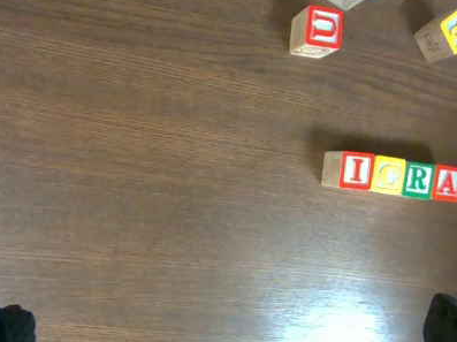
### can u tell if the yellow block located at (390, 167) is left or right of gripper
right

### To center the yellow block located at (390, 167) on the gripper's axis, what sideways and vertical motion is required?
right 145 mm, down 47 mm

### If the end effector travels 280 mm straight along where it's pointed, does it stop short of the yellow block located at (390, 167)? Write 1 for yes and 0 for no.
0

